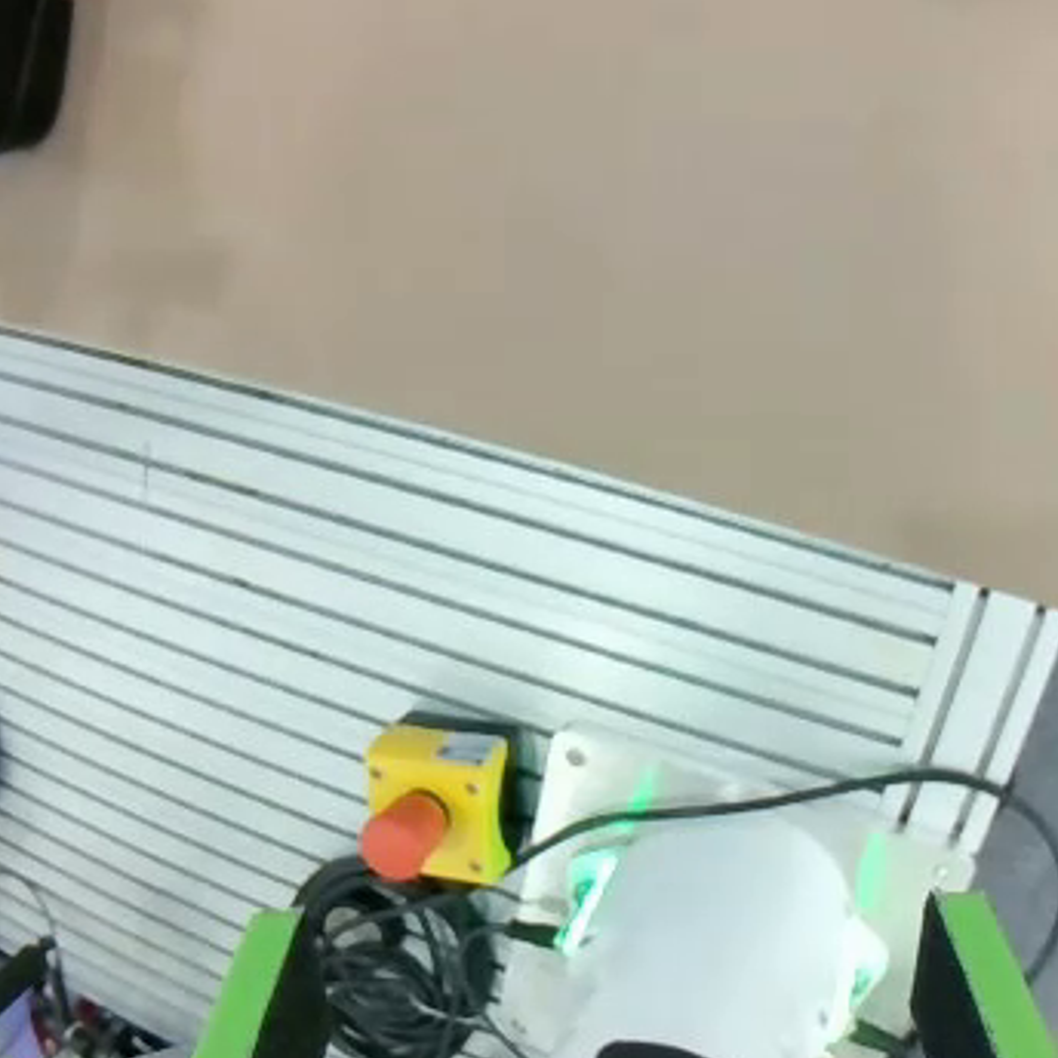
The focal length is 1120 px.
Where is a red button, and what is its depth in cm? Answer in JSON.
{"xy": [401, 835], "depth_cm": 56.4}
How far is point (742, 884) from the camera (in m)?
0.550
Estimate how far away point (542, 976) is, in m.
0.672
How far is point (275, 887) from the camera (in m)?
0.746
